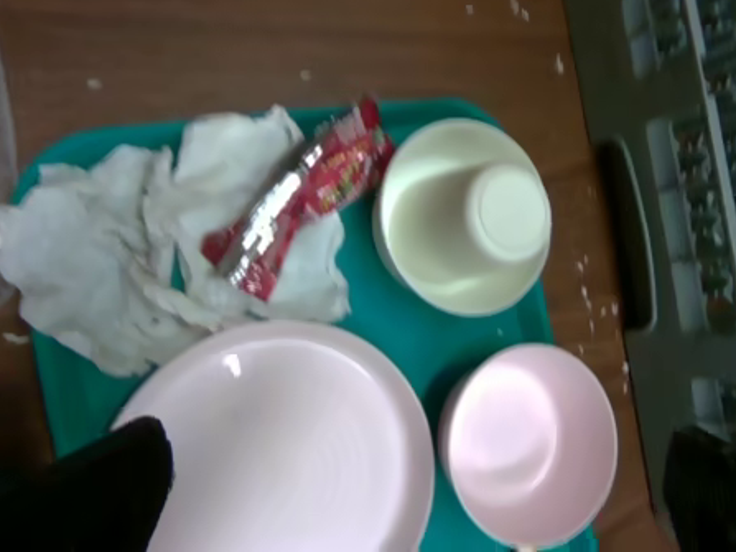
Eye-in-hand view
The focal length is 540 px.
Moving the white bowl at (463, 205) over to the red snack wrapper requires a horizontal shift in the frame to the left.
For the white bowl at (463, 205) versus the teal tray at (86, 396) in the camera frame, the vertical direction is up.
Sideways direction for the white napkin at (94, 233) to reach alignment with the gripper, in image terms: right.
